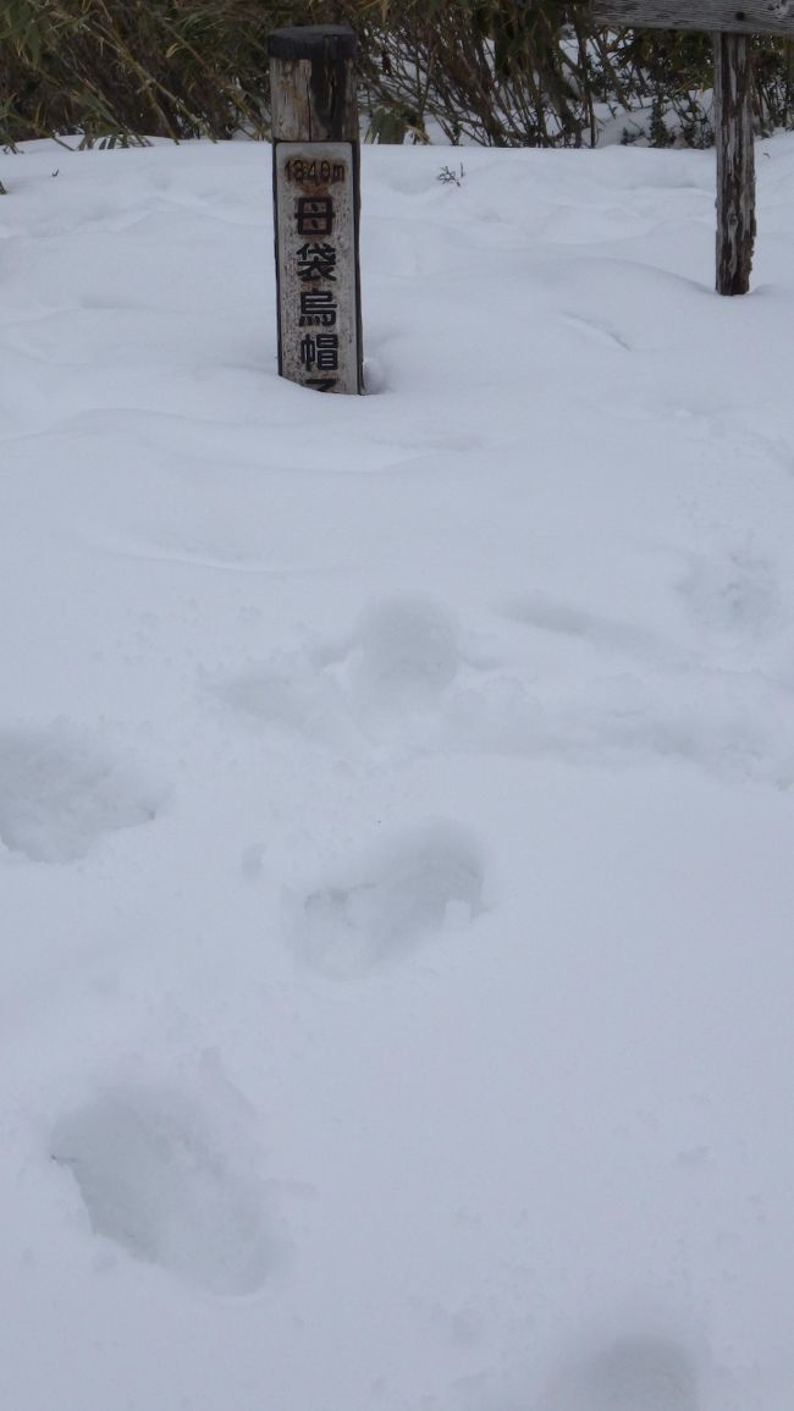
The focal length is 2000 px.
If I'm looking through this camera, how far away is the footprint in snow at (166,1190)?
about 6.7 ft
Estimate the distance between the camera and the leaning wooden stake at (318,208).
about 10.2 ft
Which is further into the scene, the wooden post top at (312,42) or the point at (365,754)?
the wooden post top at (312,42)
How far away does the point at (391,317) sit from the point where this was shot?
about 11.6 ft
